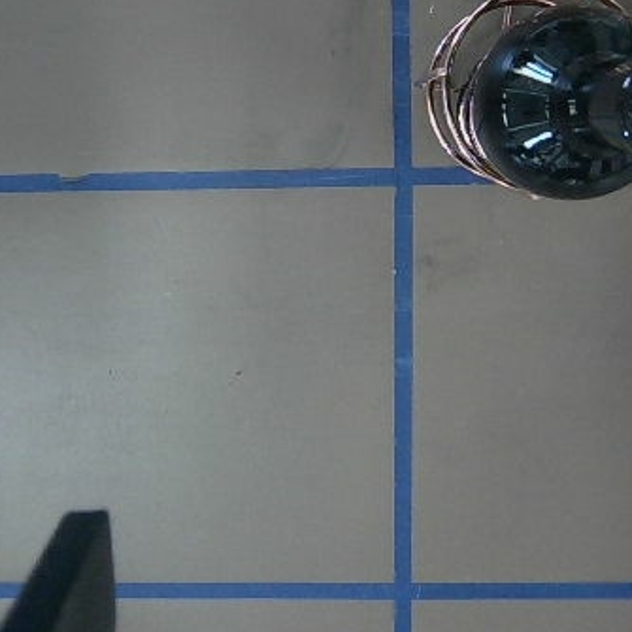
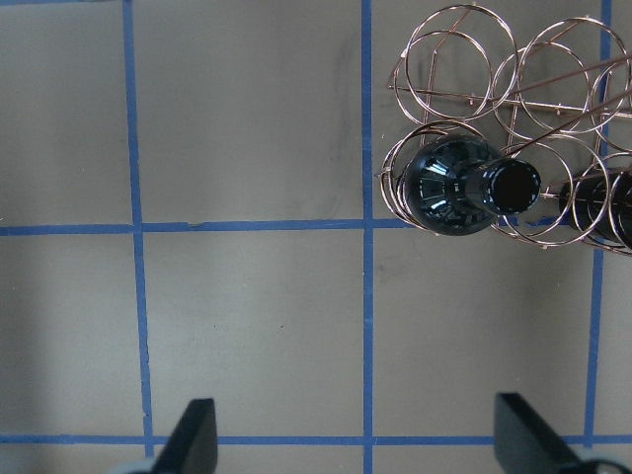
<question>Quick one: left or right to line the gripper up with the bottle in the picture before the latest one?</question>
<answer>right</answer>
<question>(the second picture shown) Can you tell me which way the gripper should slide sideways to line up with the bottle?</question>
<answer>right</answer>
